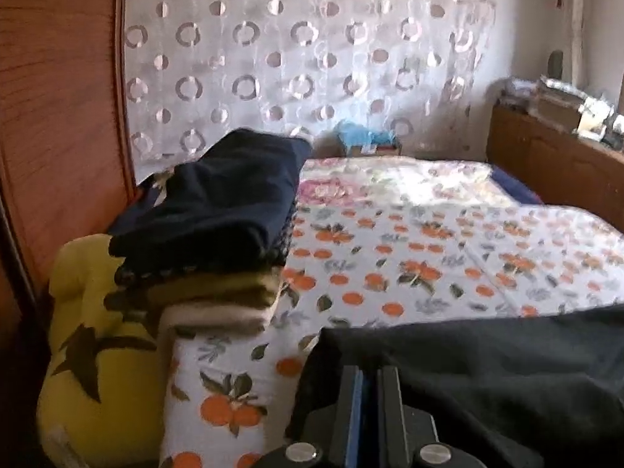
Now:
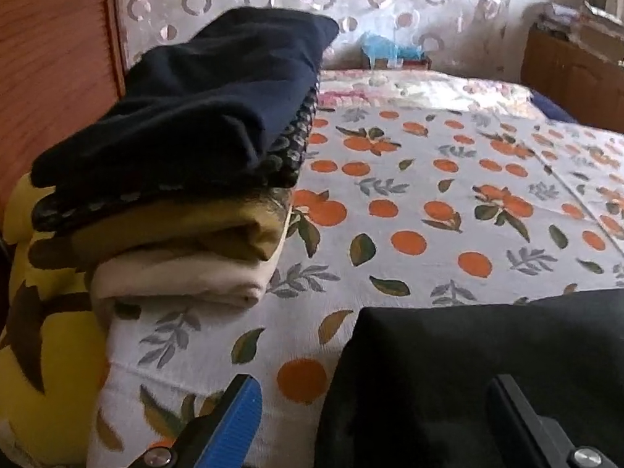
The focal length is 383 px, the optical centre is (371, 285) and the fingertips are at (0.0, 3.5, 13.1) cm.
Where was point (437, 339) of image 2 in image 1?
[361, 340]
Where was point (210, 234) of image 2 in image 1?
[236, 292]
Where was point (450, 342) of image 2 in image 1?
[366, 344]
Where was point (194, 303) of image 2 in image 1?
[226, 331]
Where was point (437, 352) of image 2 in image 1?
[359, 348]
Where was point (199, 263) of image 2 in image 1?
[230, 308]
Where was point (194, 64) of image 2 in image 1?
[215, 181]
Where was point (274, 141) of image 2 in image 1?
[273, 240]
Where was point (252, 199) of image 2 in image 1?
[262, 273]
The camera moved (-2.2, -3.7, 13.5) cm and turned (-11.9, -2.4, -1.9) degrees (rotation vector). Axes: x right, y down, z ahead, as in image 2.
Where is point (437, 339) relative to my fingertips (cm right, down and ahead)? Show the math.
Match in image 1: (361, 340)
Lens distortion: small
Without the rotation = (361, 340) rotated by (11.9, 2.4, 1.9) degrees = (377, 260)
Shift in y = 260 − 339 = -79 px
Pixels from centre = 260 − 285 = -25 px
Depth = (focal length × move down − pixels from centre × move ahead) ÷ shift = (383 × (-3.7) − (-25) × 13.5) ÷ (-79) = (-1417.1 − (-337.5)) ÷ (-79) = -1079.6 ÷ (-79) = 13.7 cm
Right of the camera = (x − centre x) × depth ÷ focal length = (437 − 371) × 13.7 ÷ 383 = 2.4 cm
Down from the camera = (y − centre y) × depth ÷ focal length = (339 − 285) × 13.7 ÷ 383 = 1.9 cm
From the fingertips = (right, down, depth) − fingertips = (2.4, 1.9, 13.7) − (0.0, 3.5, 13.1) = (2.4, -1.6, 0.6) cm
Would closing now pinch that exact spot? maybe
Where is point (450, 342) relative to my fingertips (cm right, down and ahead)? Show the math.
Match in image 1: (366, 344)
Lens distortion: small
Without the rotation = (366, 344) rotated by (11.9, 2.4, 1.9) degrees = (381, 264)
Shift in y = 264 − 342 = -78 px
Pixels from centre = 264 − 285 = -21 px
Depth = (focal length × move down − pixels from centre × move ahead) ÷ shift = (383 × (-3.7) − (-21) × 13.5) ÷ (-78) = (-1417.1 − (-283.5)) ÷ (-78) = -1133.6 ÷ (-78) = 14.5 cm
Right of the camera = (x − centre x) × depth ÷ focal length = (450 − 371) × 14.5 ÷ 383 = 3.0 cm
Down from the camera = (y − centre y) × depth ÷ focal length = (342 − 285) × 14.5 ÷ 383 = 2.2 cm
From the fingertips = (right, down, depth) − fingertips = (3.0, 2.2, 14.5) − (0.0, 3.5, 13.1) = (3.0, -1.3, 1.4) cm
Would closing now pinch that exact spot? no
